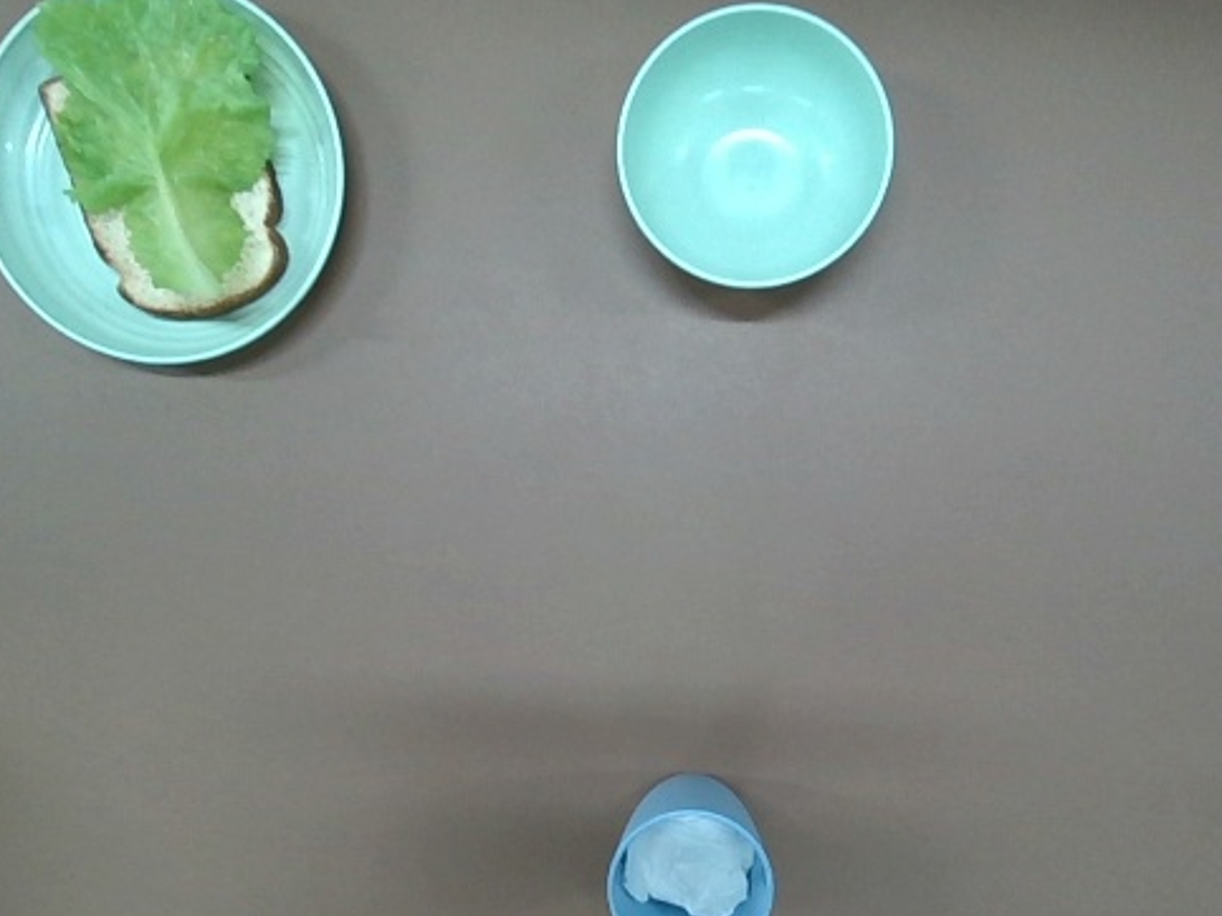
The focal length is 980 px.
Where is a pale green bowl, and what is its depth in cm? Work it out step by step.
Position in the image: (755, 132)
Opposite edges: (618, 145), (894, 145)
Span in pixels = 894 − 618 = 276 px
Real span ≈ 13.7 cm
Depth = focal length × real span ÷ span in pixels = 980 × 13.7 ÷ 276 = 48.6 cm
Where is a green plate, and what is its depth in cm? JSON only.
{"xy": [34, 229], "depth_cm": 53.2}
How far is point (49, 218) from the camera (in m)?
0.534
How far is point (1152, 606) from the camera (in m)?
0.550
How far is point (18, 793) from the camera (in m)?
0.578
